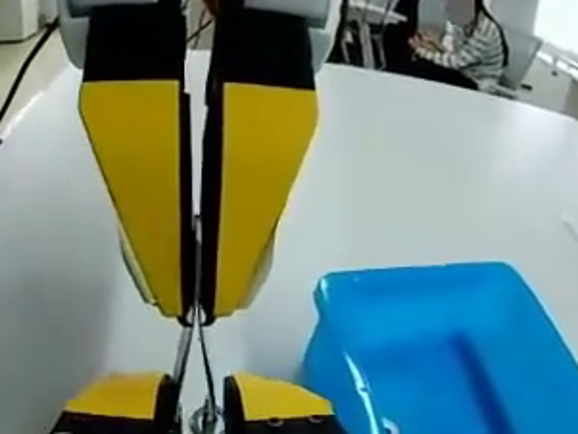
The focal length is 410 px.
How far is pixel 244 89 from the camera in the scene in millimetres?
80

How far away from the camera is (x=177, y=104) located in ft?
0.247

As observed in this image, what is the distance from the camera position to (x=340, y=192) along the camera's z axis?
332 millimetres

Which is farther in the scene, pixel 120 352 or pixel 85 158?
pixel 85 158

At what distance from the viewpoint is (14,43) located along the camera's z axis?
9.955ft

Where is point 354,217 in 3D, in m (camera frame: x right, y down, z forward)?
(0.050, 0.001, 0.307)

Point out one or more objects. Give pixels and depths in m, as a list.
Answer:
- loose washers [204, 421]: 0.156 m

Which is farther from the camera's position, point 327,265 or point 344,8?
point 344,8

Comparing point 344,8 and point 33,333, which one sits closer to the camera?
point 33,333

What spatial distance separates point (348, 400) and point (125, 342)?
10.9 centimetres

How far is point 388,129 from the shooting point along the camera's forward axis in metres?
0.472

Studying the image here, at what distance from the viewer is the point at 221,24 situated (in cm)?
8.8

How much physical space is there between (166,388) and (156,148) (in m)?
0.061

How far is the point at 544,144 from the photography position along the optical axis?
590 millimetres

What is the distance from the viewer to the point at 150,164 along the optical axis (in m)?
0.072

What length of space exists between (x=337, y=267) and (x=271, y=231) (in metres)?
0.184

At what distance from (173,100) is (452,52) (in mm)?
2259

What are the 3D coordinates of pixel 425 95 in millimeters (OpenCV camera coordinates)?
(239, -200, 645)
